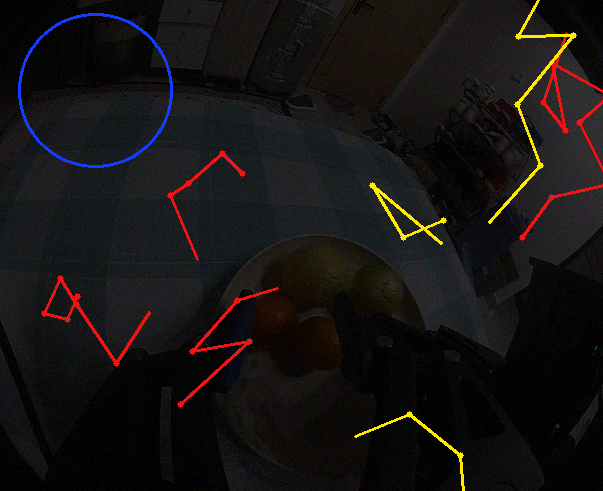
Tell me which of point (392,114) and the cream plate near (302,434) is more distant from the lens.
Point (392,114).
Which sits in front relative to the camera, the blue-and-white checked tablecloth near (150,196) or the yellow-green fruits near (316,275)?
The yellow-green fruits.
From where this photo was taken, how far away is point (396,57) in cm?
158 centimetres.
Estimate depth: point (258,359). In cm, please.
14 centimetres.
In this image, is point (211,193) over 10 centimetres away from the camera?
Yes.
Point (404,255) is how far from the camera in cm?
28 centimetres.
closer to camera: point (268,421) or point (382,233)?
Point (268,421).
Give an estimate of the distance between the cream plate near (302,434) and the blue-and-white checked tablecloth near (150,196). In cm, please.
23 centimetres.
